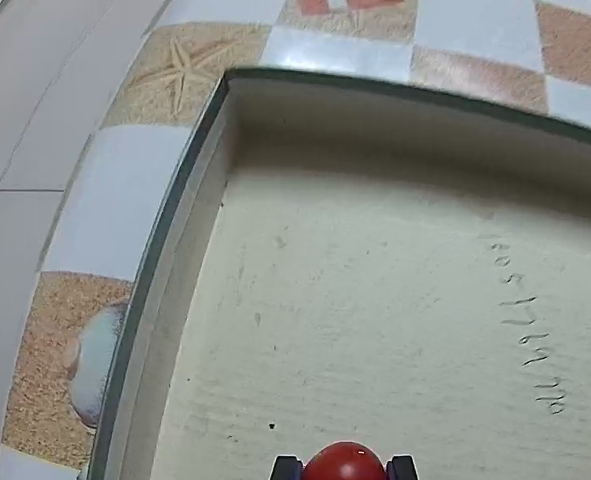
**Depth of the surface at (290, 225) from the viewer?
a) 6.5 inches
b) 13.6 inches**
a) 6.5 inches

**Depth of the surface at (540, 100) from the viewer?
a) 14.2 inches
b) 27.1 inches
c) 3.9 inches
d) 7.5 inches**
d) 7.5 inches

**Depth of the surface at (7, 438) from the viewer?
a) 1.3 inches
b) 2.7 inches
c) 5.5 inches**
c) 5.5 inches

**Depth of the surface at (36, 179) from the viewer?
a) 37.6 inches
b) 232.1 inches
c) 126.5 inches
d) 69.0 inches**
a) 37.6 inches

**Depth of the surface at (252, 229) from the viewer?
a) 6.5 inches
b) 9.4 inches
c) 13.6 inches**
a) 6.5 inches

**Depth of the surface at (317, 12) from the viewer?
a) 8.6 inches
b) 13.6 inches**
a) 8.6 inches

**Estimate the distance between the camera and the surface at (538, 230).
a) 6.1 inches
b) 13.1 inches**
a) 6.1 inches

